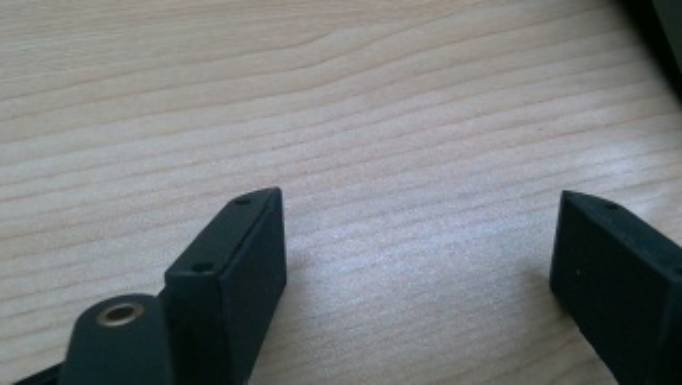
The point at column 403, row 223 — depth, in mm? Return JSON. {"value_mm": 117}
How far apart are the point at column 261, row 291 and the point at column 403, row 223 in real space, point to point, in mm? Return JSON. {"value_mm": 48}
What's the spatial distance between the point at column 336, row 191 and the point at column 315, row 178, in mm? Return JSON. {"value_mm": 7}
Checking: how far is the point at column 458, row 341 from my camera right now, in mm? Return JSON. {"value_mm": 103}
